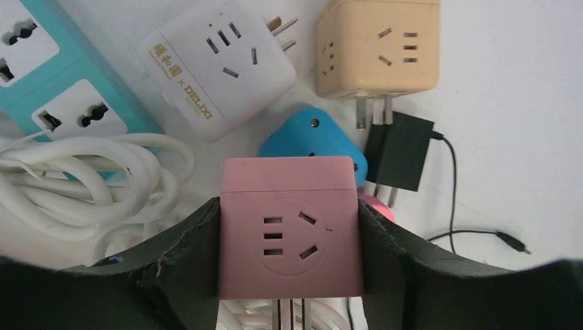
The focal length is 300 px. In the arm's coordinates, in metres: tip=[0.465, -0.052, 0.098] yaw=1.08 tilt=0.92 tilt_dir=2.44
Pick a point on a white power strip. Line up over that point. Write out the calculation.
White power strip: at (213, 56)
Going straight down, the gripper lands at: (283, 204)
Gap right in the image ≈ -0.033 m
Gap up in the image ≈ 0.073 m
Image right, in the arm's axes = (cos(yaw), sin(yaw)) = (cos(1.08), sin(1.08)) = (0.471, 0.882)
Image up, in the arm's axes = (-sin(yaw), cos(yaw)) = (-0.882, 0.471)
Move = gap right · image right + gap up · image up = -0.033 · (0.471, 0.882) + 0.073 · (-0.882, 0.471) = (-0.080, 0.005) m
New position = tip + move = (0.465, -0.052) + (-0.080, 0.005) = (0.385, -0.047) m
Distance to move = √((-0.080)² + 0.005²) = 0.080 m
Lined up already (within 0.02 m)? 0.080 ≥ 0.02, so no
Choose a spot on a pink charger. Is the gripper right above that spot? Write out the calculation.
Pink charger: at (290, 240)
Going straight down, the gripper lands at: (283, 204)
Gap right in the image ≈ -0.006 m (as if seen from straight overhead; perspective puts the point's pixel right of the landing spot)
Gap up in the image ≈ -0.010 m
Image right, in the arm's axes = (cos(yaw), sin(yaw)) = (cos(1.08), sin(1.08)) = (0.471, 0.882)
Image up, in the arm's axes = (-sin(yaw), cos(yaw)) = (-0.882, 0.471)
Move = gap right · image right + gap up · image up = -0.006 · (0.471, 0.882) + (-0.010) · (-0.882, 0.471) = (0.006, -0.010) m
New position = tip + move = (0.465, -0.052) + (0.006, -0.010) = (0.471, -0.062) m
Distance to move = √(0.006² + (-0.010)²) = 0.012 m
Lined up (within 0.02 m)? 0.012 < 0.02, so yes
